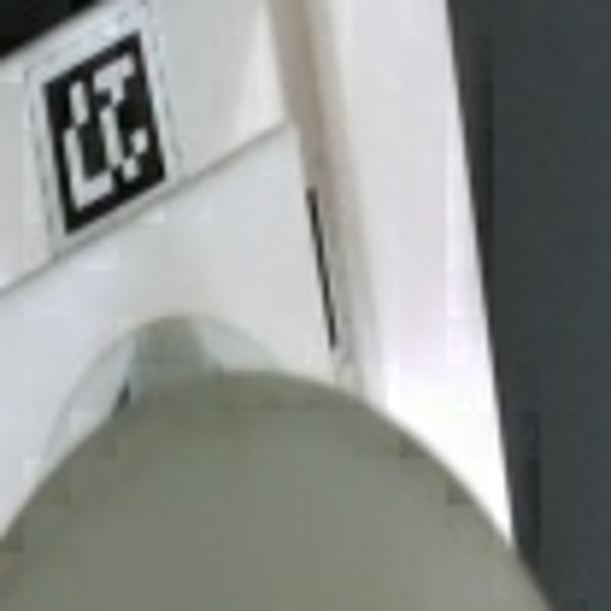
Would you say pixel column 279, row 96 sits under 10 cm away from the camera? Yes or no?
No

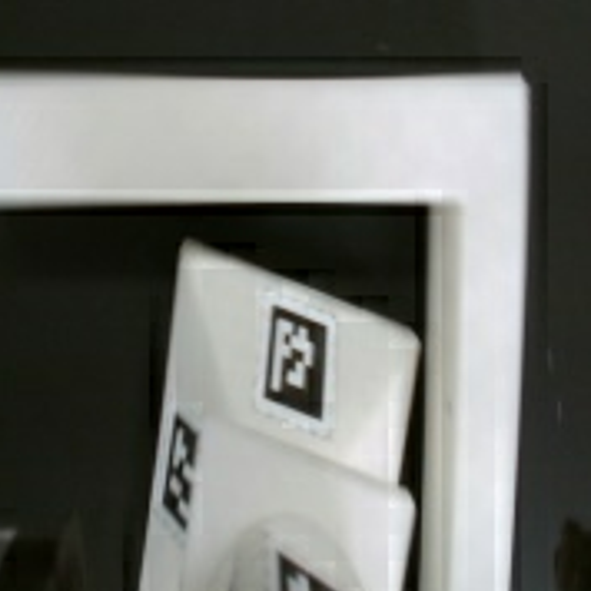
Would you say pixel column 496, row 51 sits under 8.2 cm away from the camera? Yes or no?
No

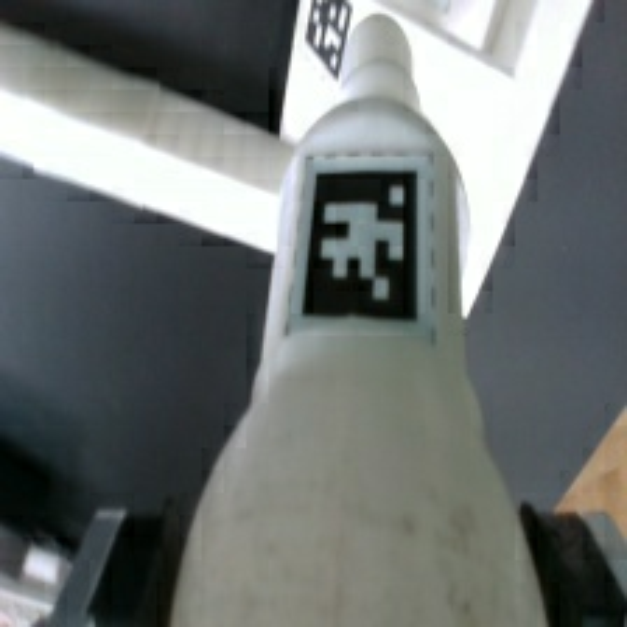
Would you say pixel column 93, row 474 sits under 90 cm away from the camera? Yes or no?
Yes

